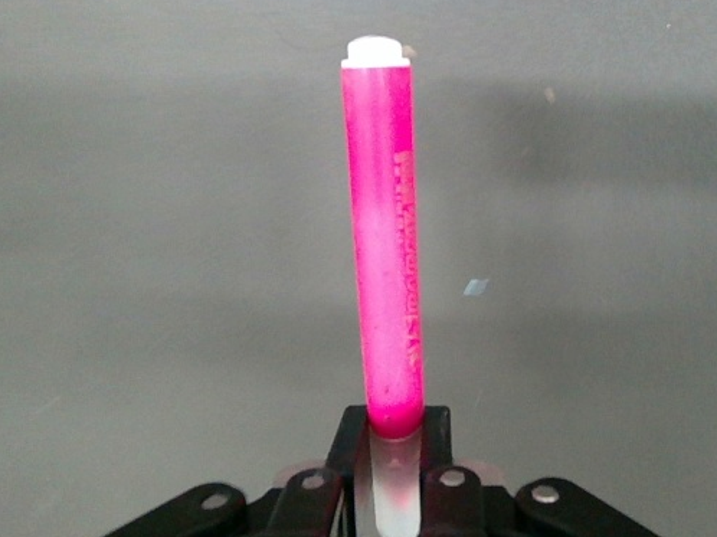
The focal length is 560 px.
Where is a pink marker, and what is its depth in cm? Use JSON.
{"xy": [376, 69], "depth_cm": 12.5}
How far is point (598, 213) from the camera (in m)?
0.219
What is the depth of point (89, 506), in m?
0.302
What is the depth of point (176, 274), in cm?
24.1
